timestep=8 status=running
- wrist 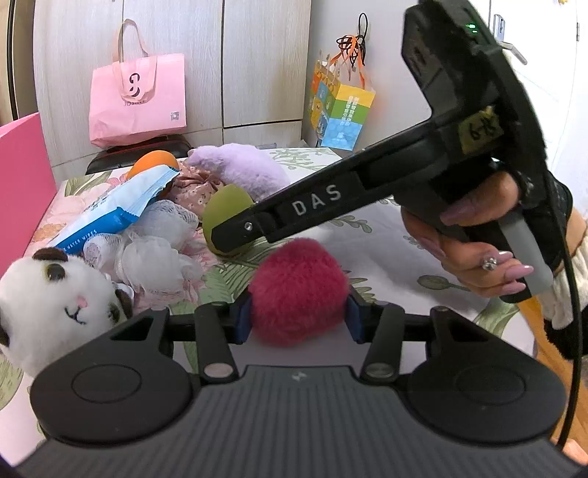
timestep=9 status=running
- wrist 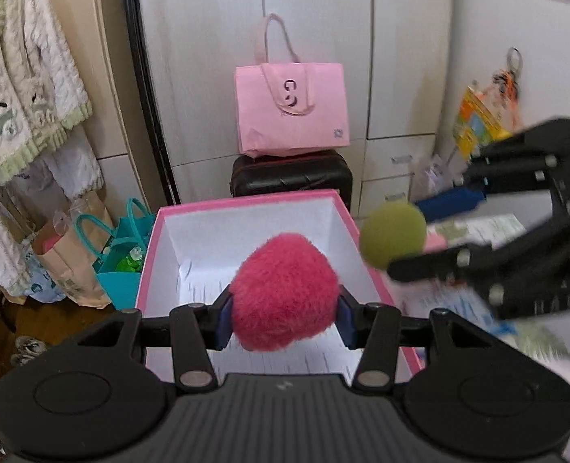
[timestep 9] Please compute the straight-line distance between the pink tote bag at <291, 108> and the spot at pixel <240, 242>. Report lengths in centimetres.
56.4 cm

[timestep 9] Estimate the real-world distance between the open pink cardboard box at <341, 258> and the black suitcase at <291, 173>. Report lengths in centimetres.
54.7 cm

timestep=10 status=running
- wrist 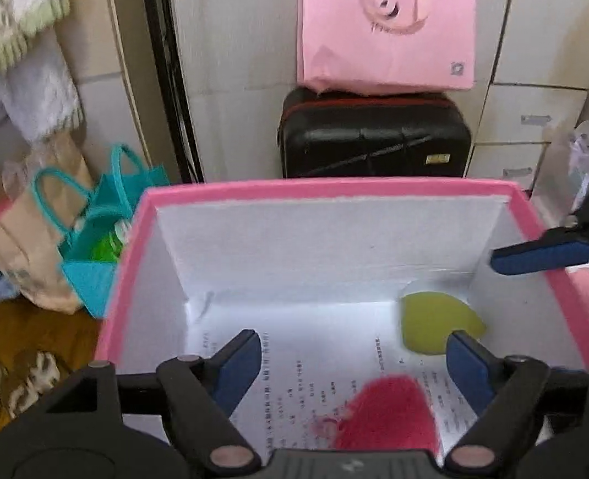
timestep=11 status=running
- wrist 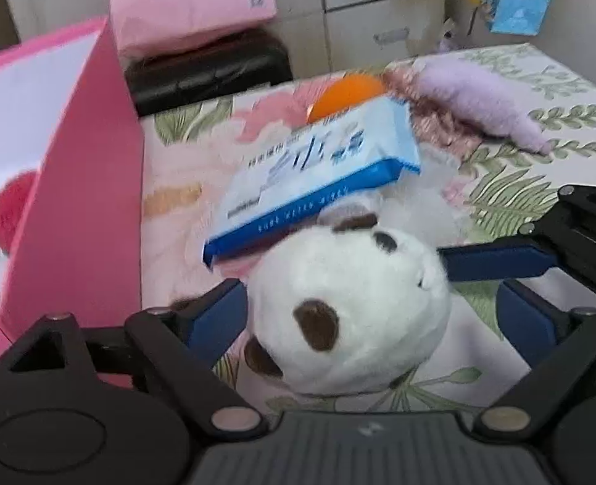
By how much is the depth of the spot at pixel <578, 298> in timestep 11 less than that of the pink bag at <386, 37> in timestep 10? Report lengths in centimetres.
43.8 cm

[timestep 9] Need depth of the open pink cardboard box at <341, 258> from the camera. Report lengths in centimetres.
33.5 cm

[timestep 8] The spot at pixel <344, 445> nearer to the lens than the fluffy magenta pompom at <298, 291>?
yes

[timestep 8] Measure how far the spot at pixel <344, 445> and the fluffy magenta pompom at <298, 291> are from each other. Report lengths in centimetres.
8.2 cm

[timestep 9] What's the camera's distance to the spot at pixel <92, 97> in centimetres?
80.5 cm

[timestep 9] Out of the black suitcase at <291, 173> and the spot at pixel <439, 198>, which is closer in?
the spot at pixel <439, 198>

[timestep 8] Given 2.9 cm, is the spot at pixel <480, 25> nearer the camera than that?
no

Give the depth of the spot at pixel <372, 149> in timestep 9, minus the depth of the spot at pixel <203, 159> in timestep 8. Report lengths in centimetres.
88.9 cm

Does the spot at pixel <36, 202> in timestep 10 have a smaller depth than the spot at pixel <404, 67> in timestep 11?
no

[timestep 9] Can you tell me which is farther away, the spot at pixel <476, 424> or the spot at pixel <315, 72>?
the spot at pixel <315, 72>

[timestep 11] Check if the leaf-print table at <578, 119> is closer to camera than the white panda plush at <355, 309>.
no

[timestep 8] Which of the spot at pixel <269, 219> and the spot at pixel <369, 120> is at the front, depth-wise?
the spot at pixel <269, 219>

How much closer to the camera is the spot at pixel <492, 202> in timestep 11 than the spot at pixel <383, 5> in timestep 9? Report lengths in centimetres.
46.8 cm

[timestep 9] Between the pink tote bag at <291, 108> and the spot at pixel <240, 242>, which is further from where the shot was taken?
the pink tote bag at <291, 108>

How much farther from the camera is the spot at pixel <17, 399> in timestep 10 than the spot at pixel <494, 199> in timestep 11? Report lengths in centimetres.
55.6 cm

